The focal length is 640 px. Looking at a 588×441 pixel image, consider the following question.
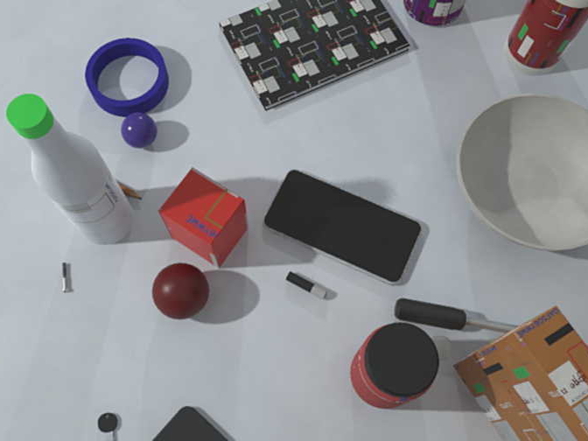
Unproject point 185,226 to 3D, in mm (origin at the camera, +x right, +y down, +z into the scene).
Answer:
(-103, 5, 605)

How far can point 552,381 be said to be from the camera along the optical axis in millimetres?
459

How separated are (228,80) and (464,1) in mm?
294

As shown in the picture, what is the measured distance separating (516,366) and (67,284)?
44.5 centimetres

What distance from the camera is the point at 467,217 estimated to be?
2.295 feet

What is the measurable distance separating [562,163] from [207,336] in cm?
43.3

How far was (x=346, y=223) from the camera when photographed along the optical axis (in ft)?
2.250

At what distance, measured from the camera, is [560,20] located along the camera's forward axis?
0.670 m

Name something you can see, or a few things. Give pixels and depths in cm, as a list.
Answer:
- box (205, 217): 60.8 cm
- coin (442, 346): 64.8 cm
- screwdriver (443, 317): 63.7 cm

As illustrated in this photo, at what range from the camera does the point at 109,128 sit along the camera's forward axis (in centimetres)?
73.1

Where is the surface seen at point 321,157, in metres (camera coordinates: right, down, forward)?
(0.031, -0.071, 0.722)

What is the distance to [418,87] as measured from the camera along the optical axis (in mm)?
756

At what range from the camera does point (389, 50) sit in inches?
29.99

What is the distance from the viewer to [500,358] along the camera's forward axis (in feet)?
1.707

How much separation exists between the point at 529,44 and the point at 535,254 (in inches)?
9.29
